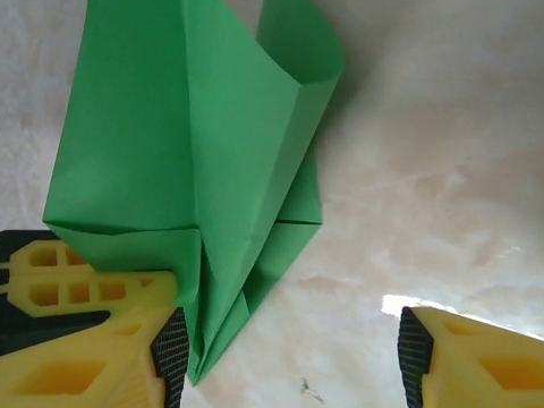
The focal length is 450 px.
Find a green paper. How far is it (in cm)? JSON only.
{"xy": [184, 175], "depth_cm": 17.1}
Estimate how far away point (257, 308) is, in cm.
19.2
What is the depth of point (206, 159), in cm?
16.1
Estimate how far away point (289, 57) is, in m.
0.155
